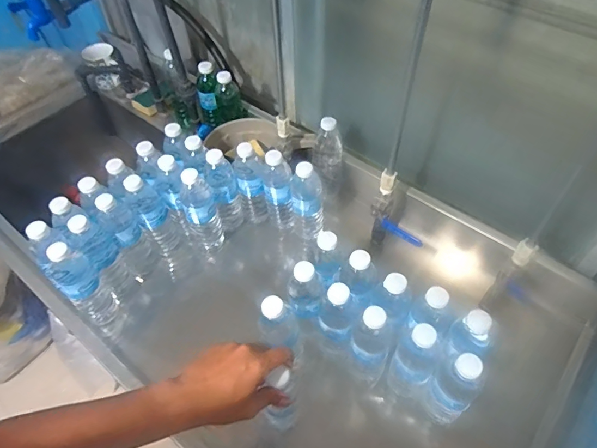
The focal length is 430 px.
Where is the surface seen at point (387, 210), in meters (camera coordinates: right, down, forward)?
(0.166, -0.026, 0.798)

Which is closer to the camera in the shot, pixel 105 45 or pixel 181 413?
pixel 181 413

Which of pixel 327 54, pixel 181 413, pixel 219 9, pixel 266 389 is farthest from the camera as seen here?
pixel 219 9

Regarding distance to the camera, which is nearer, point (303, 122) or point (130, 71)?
point (303, 122)

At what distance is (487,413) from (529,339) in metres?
0.15

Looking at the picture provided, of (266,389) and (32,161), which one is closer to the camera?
(266,389)

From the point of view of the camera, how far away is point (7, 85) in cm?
116.6

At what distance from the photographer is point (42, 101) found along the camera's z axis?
123.4cm

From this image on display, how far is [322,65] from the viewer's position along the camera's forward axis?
0.93 metres

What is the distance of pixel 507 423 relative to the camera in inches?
27.46

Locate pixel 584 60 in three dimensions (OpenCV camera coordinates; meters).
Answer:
(0.637, -0.364, 0.955)

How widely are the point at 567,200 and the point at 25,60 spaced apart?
1390 millimetres

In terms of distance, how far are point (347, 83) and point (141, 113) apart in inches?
23.53

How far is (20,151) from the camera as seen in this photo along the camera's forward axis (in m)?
1.20

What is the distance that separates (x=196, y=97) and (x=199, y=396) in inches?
29.67

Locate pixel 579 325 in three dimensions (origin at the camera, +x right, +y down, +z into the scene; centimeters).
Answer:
(50.0, 17.9, 76.0)

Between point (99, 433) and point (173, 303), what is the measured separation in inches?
17.87

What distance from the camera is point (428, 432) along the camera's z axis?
2.222 feet

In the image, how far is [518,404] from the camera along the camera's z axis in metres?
0.71

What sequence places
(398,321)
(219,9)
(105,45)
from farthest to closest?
(105,45)
(219,9)
(398,321)

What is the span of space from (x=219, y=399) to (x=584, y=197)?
65.9 centimetres

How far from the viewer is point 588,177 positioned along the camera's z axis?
2.322 feet

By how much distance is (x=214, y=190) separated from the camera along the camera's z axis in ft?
2.75
